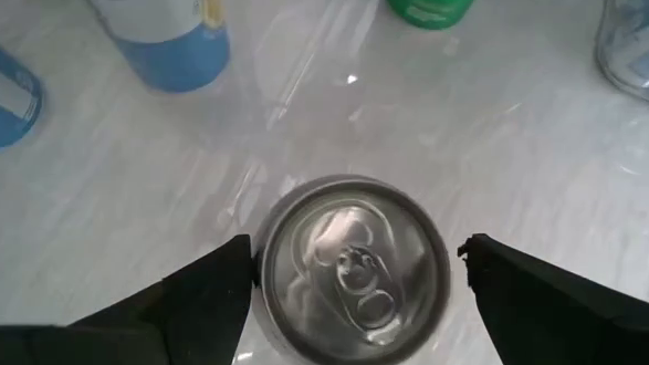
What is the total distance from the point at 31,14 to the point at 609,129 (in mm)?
423

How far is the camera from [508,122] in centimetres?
26.0

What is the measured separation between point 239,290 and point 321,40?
0.711 ft

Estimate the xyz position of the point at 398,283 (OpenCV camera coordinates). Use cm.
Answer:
(2.1, 2.9, 10.3)

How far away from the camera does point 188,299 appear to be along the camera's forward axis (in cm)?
6.7

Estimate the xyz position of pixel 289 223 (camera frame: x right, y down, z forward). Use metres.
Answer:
(-0.010, 0.012, 0.102)

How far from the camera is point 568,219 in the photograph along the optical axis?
0.807 feet

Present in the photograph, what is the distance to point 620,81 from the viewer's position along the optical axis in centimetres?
27.1

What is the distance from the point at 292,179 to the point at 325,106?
0.188ft

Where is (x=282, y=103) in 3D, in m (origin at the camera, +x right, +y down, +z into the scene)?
(-0.029, -0.054, 0.247)

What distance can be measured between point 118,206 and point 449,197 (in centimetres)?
21.2

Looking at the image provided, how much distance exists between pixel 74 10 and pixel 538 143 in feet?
1.12

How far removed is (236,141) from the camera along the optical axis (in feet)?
0.78

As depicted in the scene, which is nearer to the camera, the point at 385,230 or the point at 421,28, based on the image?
the point at 385,230

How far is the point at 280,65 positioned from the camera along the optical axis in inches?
10.02

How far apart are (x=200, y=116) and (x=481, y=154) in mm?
195

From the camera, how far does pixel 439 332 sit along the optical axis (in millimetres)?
219

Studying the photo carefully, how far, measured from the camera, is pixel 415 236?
0.346 ft

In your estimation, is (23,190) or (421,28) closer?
(23,190)

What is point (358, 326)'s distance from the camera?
99 mm

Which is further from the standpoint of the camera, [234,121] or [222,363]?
[234,121]

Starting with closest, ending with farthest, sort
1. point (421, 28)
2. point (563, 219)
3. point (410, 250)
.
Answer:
point (410, 250)
point (563, 219)
point (421, 28)

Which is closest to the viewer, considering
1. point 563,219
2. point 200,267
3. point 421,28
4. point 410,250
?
point 200,267
